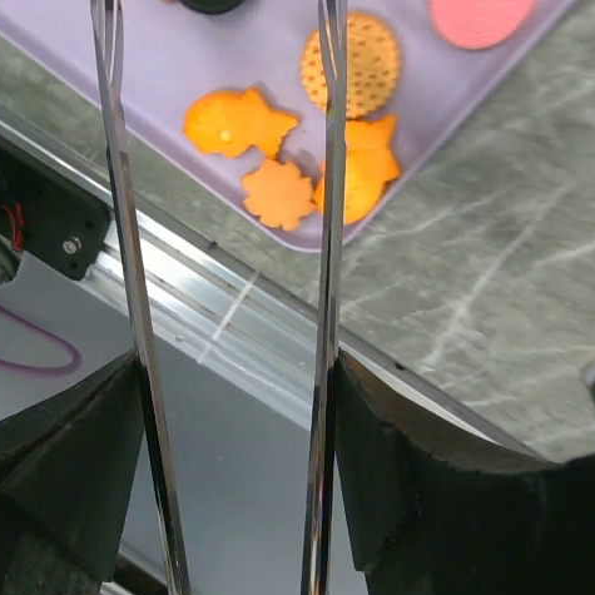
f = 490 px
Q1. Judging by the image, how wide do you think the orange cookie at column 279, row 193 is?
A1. 3.7 centimeters

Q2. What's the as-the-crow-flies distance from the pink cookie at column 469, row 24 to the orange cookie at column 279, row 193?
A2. 12.0 centimeters

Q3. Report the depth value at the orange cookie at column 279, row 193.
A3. 27.8 centimeters

